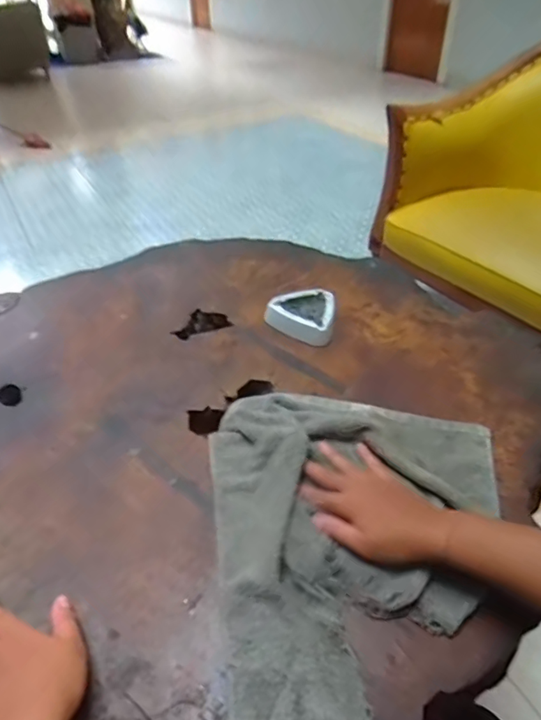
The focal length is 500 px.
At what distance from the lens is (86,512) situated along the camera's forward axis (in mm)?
561

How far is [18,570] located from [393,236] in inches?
49.38

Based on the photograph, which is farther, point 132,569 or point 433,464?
point 433,464

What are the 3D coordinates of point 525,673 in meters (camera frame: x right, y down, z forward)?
(0.425, 0.524, 0.828)

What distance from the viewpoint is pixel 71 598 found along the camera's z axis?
0.488 metres

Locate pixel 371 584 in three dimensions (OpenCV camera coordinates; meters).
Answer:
(0.102, 0.226, 0.499)

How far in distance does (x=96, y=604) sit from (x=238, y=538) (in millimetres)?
152

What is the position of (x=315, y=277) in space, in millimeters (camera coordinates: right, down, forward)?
(86, -158, 947)

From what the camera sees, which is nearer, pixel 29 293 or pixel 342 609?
pixel 342 609

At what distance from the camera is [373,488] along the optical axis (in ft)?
1.783

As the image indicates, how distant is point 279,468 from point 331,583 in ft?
0.464

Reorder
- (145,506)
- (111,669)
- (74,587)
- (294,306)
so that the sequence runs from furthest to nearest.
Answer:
1. (294,306)
2. (145,506)
3. (74,587)
4. (111,669)

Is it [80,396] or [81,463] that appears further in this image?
[80,396]

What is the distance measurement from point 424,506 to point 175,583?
0.272m

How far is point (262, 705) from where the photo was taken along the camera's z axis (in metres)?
0.422

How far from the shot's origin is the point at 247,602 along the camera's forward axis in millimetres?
485

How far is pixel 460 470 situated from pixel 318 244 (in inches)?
74.35

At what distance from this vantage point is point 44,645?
0.420m

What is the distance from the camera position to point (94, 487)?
584mm

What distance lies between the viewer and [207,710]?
0.421 meters

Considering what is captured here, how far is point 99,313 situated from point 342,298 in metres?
0.422

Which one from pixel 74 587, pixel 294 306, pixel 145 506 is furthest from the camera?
pixel 294 306

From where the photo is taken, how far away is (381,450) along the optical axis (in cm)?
61.0
